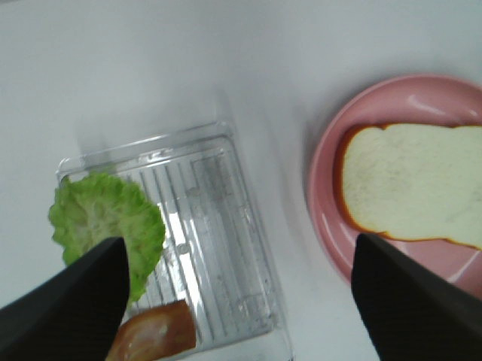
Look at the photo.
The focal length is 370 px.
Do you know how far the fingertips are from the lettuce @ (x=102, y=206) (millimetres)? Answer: 213 millimetres
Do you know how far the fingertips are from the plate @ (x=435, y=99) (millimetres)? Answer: 286 millimetres
